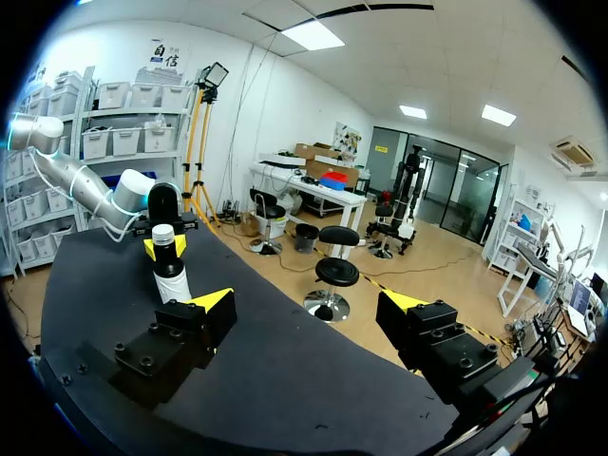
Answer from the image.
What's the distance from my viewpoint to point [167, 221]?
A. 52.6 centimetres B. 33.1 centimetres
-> B
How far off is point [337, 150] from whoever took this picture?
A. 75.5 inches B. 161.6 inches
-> B
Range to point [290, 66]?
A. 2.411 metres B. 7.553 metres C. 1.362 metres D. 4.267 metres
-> A
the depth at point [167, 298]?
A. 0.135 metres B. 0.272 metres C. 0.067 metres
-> B
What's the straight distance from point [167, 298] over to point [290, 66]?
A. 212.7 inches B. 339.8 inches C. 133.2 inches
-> C
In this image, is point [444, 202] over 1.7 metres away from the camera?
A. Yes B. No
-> A
